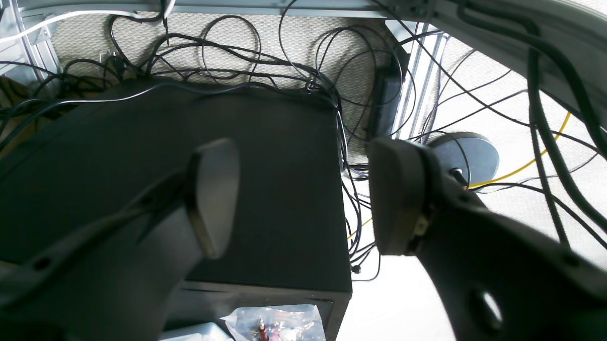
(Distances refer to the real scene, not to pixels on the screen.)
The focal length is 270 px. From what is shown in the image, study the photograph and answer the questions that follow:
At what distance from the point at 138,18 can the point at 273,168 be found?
44.1cm

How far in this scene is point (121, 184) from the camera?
1.141 ft

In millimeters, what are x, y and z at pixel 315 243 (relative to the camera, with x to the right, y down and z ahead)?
(13, 77, 285)

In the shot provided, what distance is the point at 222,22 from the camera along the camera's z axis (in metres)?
0.56

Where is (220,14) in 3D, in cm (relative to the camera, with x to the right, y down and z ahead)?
(-16.5, -30.9, 54.9)

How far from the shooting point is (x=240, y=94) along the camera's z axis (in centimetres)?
58.3

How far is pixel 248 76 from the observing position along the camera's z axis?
2.020 feet

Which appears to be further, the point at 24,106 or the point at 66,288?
the point at 24,106

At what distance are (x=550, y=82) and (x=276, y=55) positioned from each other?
0.49 metres

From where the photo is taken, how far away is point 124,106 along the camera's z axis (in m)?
0.51

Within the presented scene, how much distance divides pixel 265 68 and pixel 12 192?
0.46 meters

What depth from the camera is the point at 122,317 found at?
65mm

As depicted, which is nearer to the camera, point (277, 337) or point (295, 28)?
point (277, 337)

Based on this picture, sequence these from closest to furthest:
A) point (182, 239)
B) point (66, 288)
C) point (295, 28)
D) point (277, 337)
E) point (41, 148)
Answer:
1. point (66, 288)
2. point (182, 239)
3. point (277, 337)
4. point (41, 148)
5. point (295, 28)

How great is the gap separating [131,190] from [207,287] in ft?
0.57

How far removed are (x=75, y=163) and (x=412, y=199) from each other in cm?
45.1

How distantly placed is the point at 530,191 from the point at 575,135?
0.578ft

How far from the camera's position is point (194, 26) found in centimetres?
56.5

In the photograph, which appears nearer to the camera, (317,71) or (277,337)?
(277,337)

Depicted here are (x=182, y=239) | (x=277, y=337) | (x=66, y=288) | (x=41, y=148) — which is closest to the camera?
(x=66, y=288)

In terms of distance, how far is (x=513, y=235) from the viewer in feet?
0.19

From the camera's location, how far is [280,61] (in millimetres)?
593

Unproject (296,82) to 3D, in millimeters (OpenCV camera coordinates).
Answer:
(-15, -196, 614)
